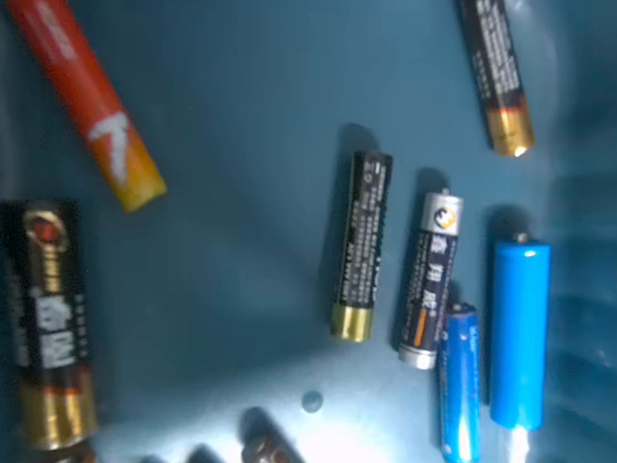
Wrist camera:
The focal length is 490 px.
The object referred to as the black copper-ended battery @ x=51, y=365 is roughly 4.9 centimeters long.
